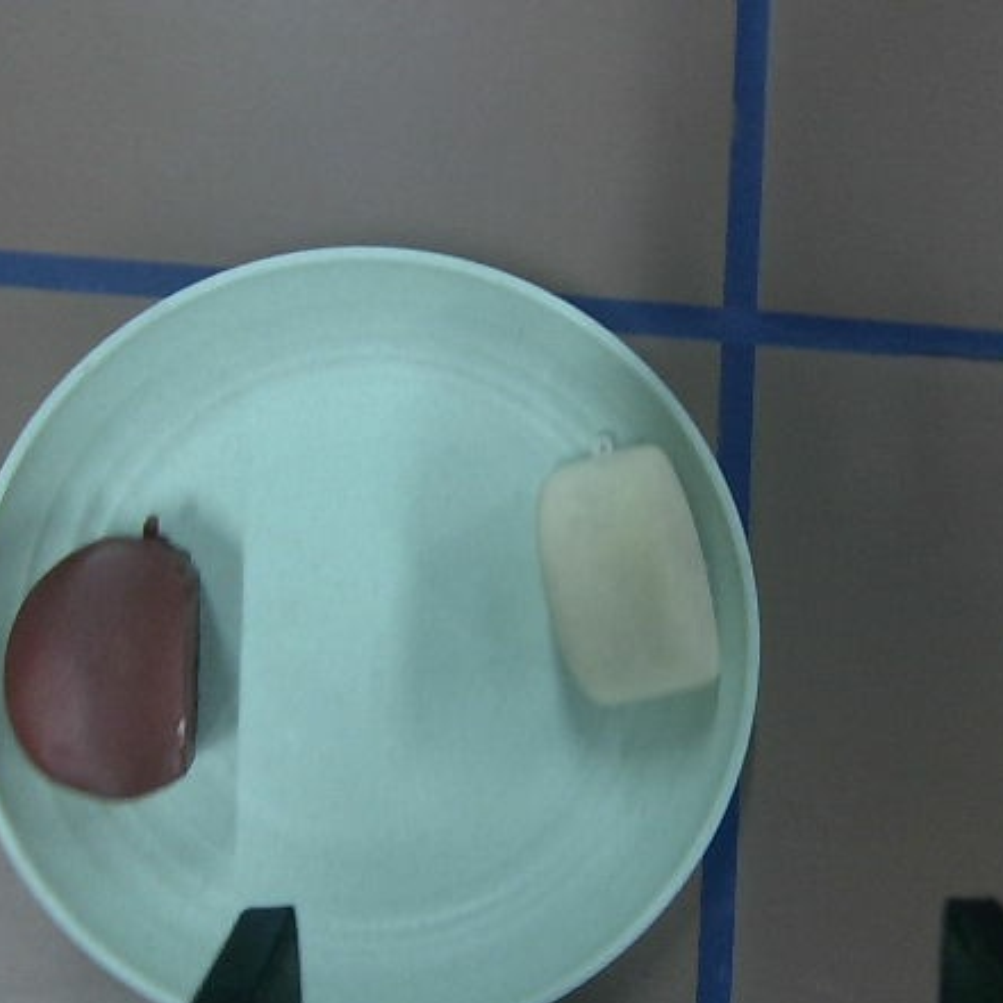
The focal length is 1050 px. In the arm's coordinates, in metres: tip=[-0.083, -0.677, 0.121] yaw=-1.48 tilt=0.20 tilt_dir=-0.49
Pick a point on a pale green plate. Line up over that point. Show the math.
Pale green plate: pixel (340, 421)
Spot straight below the gripper: (532, 798)
Gap right in the image ≈ -0.049 m
Gap up in the image ≈ 0.097 m
Image right, in the arm's axes = (cos(yaw), sin(yaw)) = (cos(-1.48), sin(-1.48)) = (0.091, -0.996)
Image up, in the arm's axes = (-sin(yaw), cos(yaw)) = (0.996, 0.091)
Move = gap right * image right + gap up * image up = -0.049 * (0.091, -0.996) + 0.097 * (0.996, 0.091) = (0.092, 0.058) m
Goal = tip + move = (-0.083, -0.677) + (0.092, 0.058) = (0.009, -0.619) m
Length of the move = sqrt(0.092^2 + 0.058^2) = 0.109 m
Lined up to begin with (within 0.02 m)? 0.109 >= 0.02, so no
